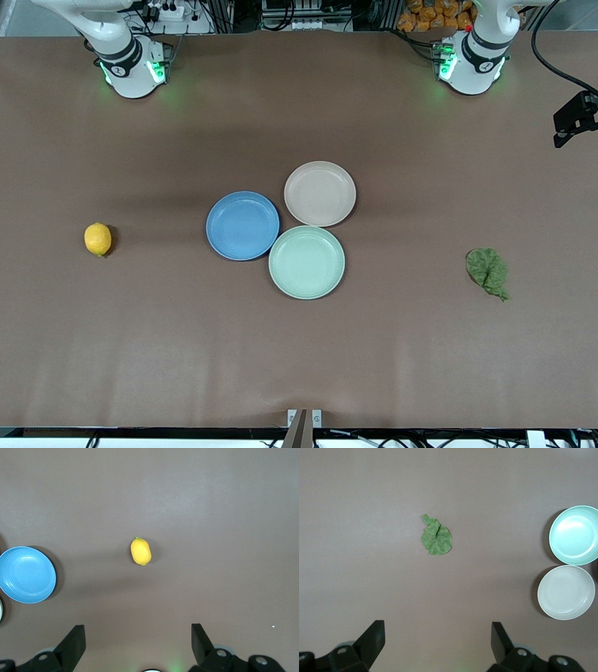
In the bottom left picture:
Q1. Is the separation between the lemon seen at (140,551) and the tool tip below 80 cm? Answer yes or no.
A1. Yes

